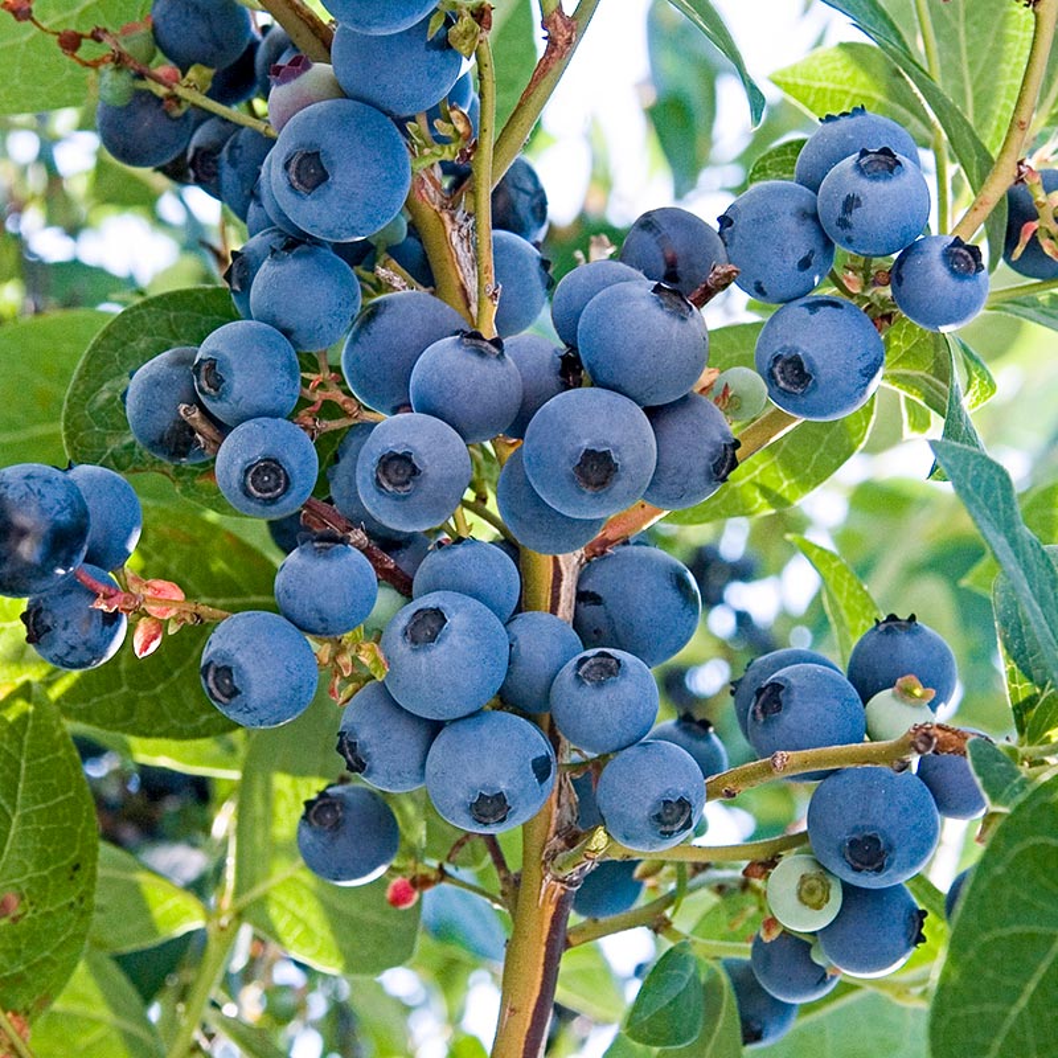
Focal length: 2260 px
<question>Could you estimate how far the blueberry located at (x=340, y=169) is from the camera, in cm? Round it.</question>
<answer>24 cm</answer>
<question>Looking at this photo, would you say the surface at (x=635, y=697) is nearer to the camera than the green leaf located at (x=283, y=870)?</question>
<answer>yes</answer>
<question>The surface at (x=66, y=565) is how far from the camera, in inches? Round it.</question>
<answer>9 in</answer>
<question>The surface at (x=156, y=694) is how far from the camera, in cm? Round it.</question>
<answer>30 cm</answer>
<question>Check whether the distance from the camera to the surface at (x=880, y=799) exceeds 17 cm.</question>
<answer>yes</answer>
